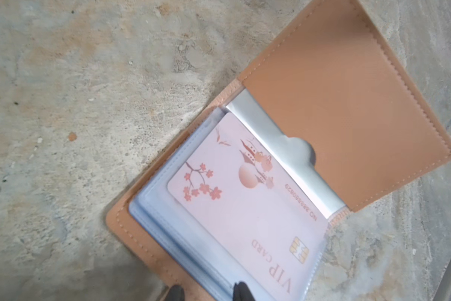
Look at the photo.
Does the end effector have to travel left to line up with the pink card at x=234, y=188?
No.

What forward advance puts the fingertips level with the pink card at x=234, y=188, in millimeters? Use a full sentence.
The pink card at x=234, y=188 lies ahead of the gripper tips, along the gripper axis, by 37 millimeters.

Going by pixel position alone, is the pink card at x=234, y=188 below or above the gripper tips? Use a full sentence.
The pink card at x=234, y=188 appears above the gripper tips in the picture.

